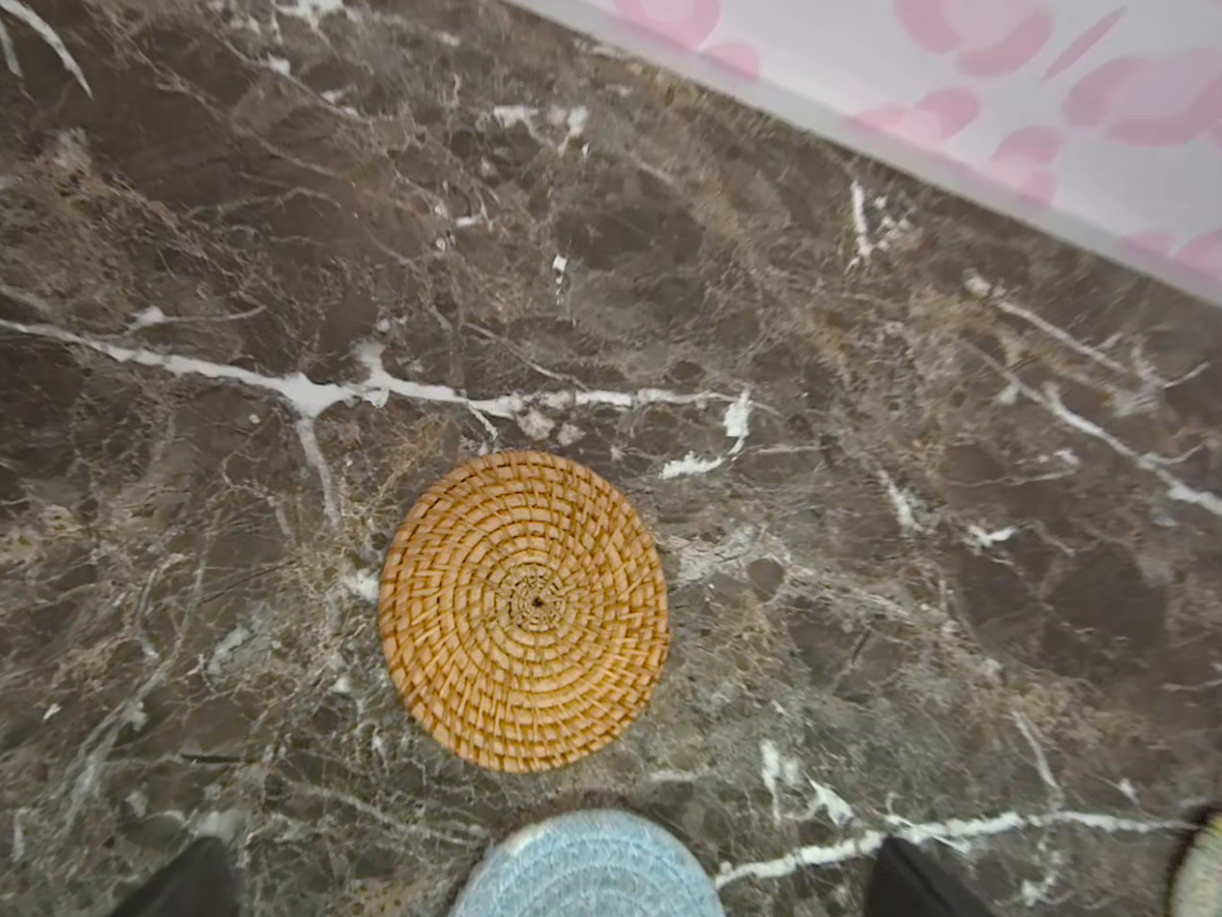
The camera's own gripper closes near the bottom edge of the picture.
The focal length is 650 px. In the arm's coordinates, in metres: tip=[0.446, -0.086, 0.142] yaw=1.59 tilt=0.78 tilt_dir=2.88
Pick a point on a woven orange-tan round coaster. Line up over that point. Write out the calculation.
Woven orange-tan round coaster: pixel (524, 611)
Where the gripper would land: (433, 778)
Error right in the picture ~ 0.029 m
Error up in the picture ~ 0.051 m
Picture right, in the arm's axes = (cos(yaw), sin(yaw)) = (cos(1.59), sin(1.59)) = (-0.019, 1.000)
Picture up, in the arm's axes = (-sin(yaw), cos(yaw)) = (-1.000, -0.019)
Move = error right * picture right + error up * picture up = 0.029 * (-0.019, 1.000) + 0.051 * (-1.000, -0.019) = (-0.052, 0.028) m
New position = tip + move = (0.446, -0.086) + (-0.052, 0.028) = (0.394, -0.058) m
Distance to move = sqrt((-0.052)**2 + 0.028**2) = 0.059 m
Lined up already (within 0.02 m)? 0.059 >= 0.02, so no
